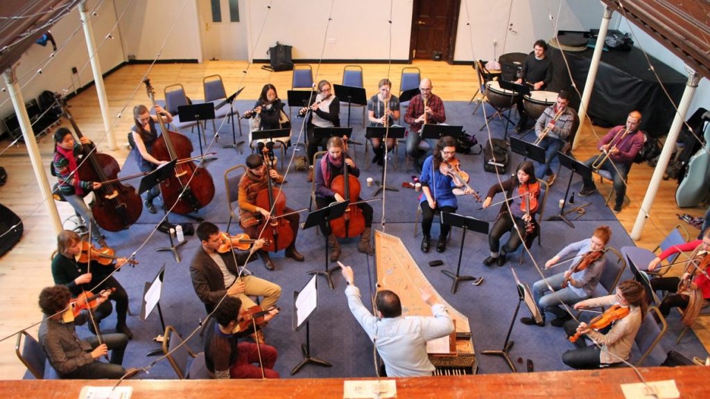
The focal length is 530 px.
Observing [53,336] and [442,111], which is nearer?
[53,336]

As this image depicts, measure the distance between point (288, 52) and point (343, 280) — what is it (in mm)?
6426

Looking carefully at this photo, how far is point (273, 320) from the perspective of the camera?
4730 millimetres

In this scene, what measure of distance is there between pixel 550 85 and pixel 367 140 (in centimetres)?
383

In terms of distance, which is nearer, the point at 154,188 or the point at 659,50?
the point at 154,188

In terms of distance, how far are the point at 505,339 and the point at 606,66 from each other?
5517 mm

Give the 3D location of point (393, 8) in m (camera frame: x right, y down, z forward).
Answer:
(0.75, -3.70, 10.27)

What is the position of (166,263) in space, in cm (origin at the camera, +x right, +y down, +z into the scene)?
(-190, 64, 532)

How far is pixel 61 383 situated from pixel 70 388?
0.22 ft

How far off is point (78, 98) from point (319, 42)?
4.51 meters

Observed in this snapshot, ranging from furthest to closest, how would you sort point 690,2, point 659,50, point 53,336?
point 659,50 > point 690,2 > point 53,336

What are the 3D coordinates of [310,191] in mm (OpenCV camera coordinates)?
(-548, -99, 6594)

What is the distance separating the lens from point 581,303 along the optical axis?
422cm

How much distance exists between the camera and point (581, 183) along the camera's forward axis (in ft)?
22.6

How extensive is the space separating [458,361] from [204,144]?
16.4 feet

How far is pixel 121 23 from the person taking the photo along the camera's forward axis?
10.2m

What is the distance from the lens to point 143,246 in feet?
18.2

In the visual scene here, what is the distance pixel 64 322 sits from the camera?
358cm

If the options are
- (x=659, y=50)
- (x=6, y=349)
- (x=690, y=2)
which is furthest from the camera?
(x=659, y=50)

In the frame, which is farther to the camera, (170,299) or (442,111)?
(442,111)

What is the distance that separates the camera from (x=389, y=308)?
328cm

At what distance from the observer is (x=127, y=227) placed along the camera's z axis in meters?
5.56

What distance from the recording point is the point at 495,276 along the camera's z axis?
5332 mm
